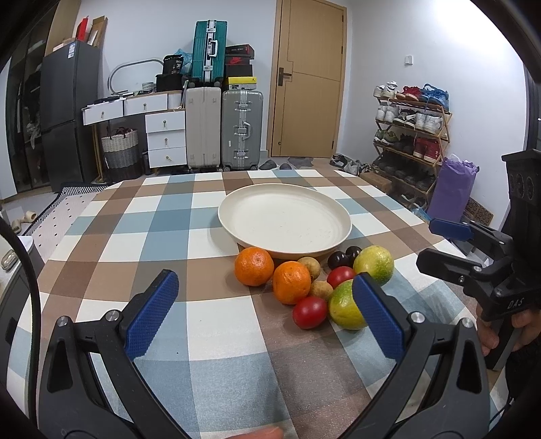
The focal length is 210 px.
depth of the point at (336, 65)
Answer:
The camera sees the point at (336, 65) at a depth of 226.8 centimeters.
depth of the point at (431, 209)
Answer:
The camera sees the point at (431, 209) at a depth of 116.2 centimeters.
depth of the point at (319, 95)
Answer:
The camera sees the point at (319, 95) at a depth of 245.4 centimeters.
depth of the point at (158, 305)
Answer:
The camera sees the point at (158, 305) at a depth of 8.0 centimeters.
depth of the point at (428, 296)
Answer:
The camera sees the point at (428, 296) at a depth of 18.6 centimeters.
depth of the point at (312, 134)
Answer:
The camera sees the point at (312, 134) at a depth of 272.3 centimeters.
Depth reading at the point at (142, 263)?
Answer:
The camera depth at the point at (142, 263) is 21.7 centimeters.
